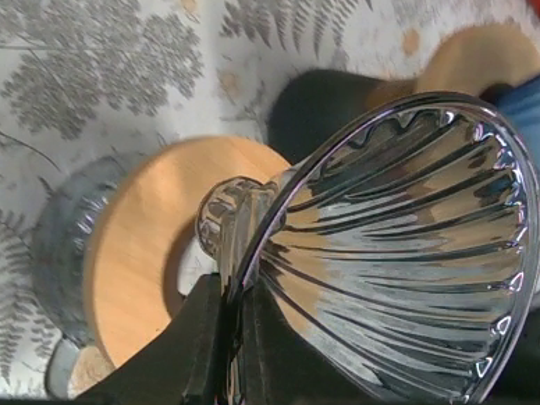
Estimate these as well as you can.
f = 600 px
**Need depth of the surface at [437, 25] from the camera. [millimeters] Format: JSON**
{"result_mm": 505}

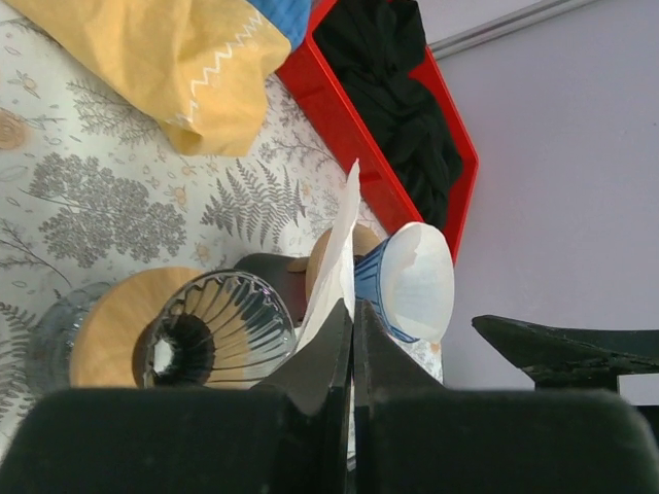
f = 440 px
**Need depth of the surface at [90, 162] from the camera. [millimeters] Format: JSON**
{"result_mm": 375}

